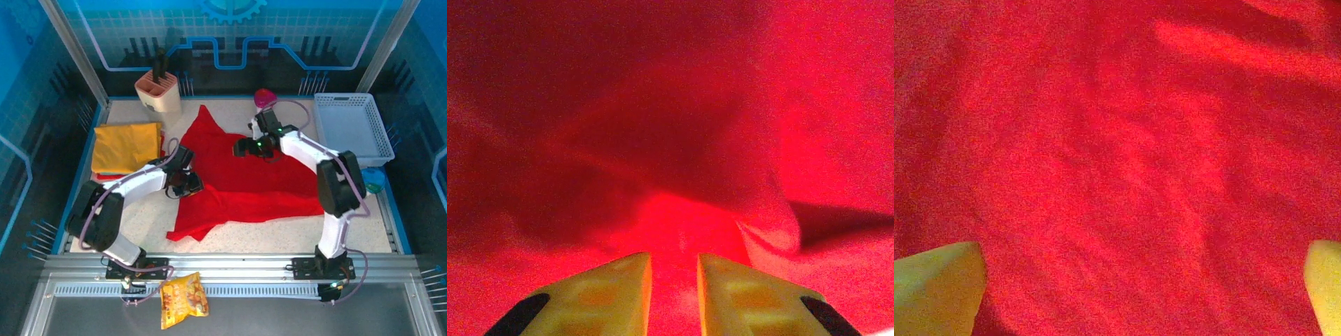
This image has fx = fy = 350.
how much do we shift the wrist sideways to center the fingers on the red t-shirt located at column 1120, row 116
left by 1.1 cm
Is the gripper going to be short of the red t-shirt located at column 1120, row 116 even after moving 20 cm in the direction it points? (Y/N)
N
